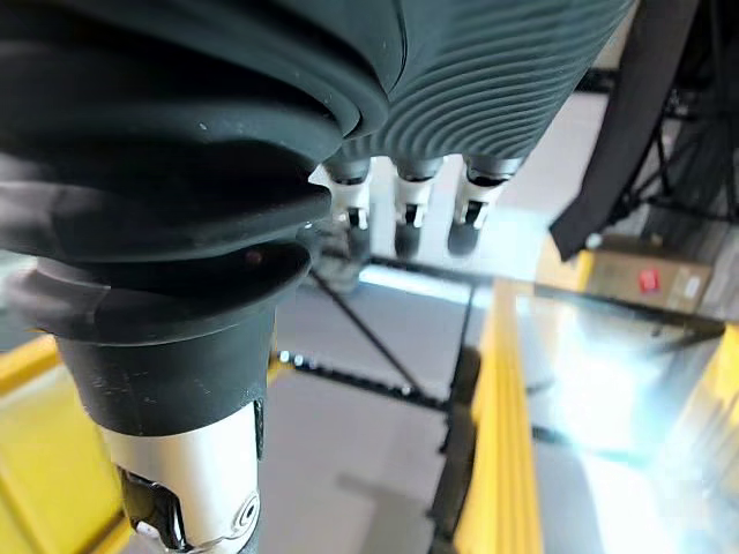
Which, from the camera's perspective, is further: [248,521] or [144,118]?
[248,521]

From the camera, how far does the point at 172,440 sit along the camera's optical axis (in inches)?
2.67

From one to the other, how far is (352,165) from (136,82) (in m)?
0.093

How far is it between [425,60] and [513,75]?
0.073ft

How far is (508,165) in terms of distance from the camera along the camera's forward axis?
4.76 inches

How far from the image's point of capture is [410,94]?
3.08 inches

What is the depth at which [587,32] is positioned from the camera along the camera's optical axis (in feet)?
0.214

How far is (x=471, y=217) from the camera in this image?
6.54 inches

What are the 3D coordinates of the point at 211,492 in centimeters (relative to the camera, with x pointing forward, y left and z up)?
(7.8, 3.4, -4.5)

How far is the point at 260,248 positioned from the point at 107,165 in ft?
0.084

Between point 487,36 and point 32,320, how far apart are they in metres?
0.088

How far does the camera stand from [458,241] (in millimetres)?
181

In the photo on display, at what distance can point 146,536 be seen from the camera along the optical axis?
0.078 m

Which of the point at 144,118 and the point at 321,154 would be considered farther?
the point at 321,154

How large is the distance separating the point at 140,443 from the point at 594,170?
4.351 feet

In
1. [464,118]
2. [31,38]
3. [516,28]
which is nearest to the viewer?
[31,38]

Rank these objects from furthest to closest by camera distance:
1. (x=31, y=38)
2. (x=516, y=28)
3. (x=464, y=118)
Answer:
1. (x=464, y=118)
2. (x=516, y=28)
3. (x=31, y=38)

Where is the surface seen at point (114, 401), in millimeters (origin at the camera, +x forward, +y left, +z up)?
(61, 43, -19)

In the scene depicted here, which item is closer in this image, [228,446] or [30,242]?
[30,242]

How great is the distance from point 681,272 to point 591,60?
53.48 inches

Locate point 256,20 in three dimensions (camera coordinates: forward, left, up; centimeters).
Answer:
(4.4, 1.3, 3.5)

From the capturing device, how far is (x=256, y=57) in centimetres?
4.5

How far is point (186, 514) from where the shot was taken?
78 mm
